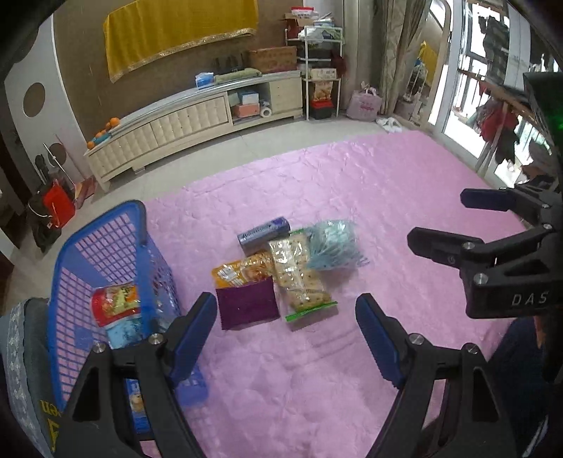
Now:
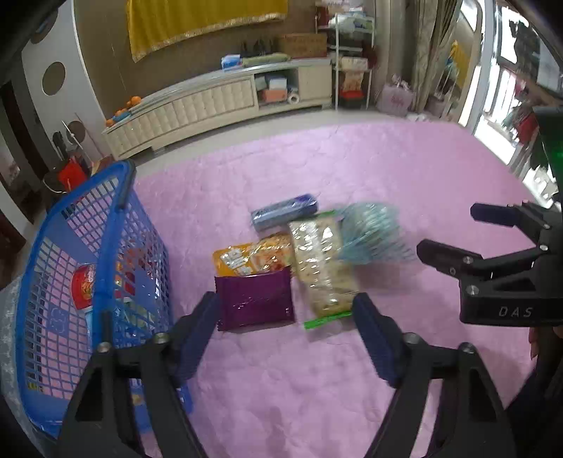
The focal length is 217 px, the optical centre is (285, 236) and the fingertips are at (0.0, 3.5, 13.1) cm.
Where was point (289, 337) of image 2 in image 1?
[276, 329]
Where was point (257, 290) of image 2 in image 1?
[248, 296]
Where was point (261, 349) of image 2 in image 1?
[256, 340]
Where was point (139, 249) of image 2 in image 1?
[150, 272]
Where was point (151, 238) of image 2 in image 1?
[158, 262]
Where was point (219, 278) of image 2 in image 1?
[219, 289]
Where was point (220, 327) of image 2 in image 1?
[223, 326]
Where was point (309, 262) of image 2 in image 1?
[285, 271]
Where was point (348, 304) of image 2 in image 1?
[318, 301]
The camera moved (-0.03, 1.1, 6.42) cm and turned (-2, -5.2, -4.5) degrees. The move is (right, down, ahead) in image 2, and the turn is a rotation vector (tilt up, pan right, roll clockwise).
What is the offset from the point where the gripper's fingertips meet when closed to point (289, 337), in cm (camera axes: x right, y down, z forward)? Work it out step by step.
In image 1: (276, 329)
Lens distortion: small
Corrected for the turn = (276, 329) rotated by (2, 5.2, 4.5) degrees = (289, 320)
Disparity in y = 320 − 337 = -17 px
Pixels from centre = 320 − 236 = 84 px
Depth = (focal length × move down − pixels from centre × move ahead) / disparity = (217 × 1.1 − 84 × 6.42) / (-17) = (238.7 − 539.28) / (-17) = -300.58 / (-17) = 17.7 cm
Right of the camera ≈ 0.4 cm
Down from the camera ≈ 9.0 cm
Offset = (right, down, depth) − fingertips = (0.4, 9.0, 17.7) − (0.0, 3.5, 13.1) = (0.4, 5.5, 4.6) cm
Between the fingers? no
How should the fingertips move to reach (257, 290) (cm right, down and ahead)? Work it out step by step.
In image 1: (248, 296)
Lens distortion: small
Corrected for the turn = (248, 296) rotated by (2, 5.2, 4.5) degrees = (264, 285)
Disparity in x = 264 − 257 = 7 px, too small to triangulate
Depth by eye ≈ 18.4 cm
Right of the camera = (x − centre x) × depth / focal length = (257 − 285) × 18.4 / 217 = -2.4 cm
Down from the camera = (y − centre y) × depth / focal length = (290 − 236) × 18.4 / 217 = 4.6 cm
Offset = (right, down, depth) − fingertips = (-2.4, 4.6, 18.4) − (0.0, 3.5, 13.1) = (-2.4, 1.1, 5.3) cm
Between the fingers? no
